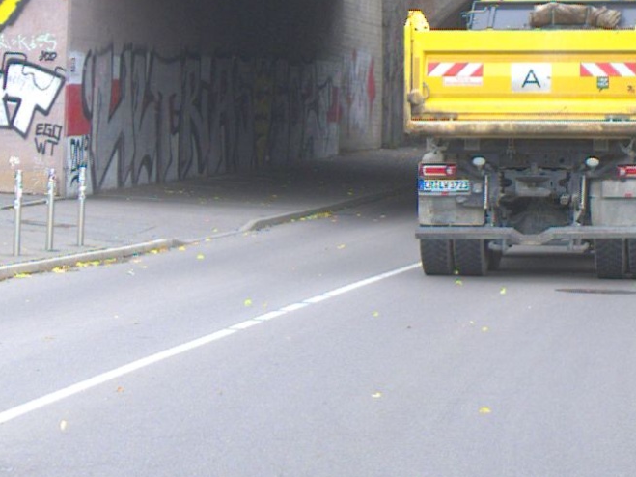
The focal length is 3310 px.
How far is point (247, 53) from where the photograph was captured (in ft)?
206

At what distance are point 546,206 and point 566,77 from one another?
2.09 m

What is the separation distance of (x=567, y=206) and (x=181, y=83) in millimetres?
23332

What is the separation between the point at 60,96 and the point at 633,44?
63.3 feet

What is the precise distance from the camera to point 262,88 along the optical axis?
2525 inches

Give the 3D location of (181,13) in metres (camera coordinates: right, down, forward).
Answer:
(-2.32, -3.83, 56.55)

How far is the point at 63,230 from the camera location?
135ft

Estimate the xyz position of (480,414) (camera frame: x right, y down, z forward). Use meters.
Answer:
(0.91, 0.98, 18.72)

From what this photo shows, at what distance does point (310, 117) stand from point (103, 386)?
49.8 m

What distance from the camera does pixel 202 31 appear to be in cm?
5841

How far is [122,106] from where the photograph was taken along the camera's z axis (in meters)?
52.1

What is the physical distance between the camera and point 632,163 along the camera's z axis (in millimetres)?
33705

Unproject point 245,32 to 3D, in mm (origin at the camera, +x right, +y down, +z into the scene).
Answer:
(-1363, -3845, 62207)

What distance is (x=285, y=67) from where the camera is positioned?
6635 centimetres

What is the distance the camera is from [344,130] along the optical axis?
73.8 meters

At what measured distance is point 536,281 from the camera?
111ft
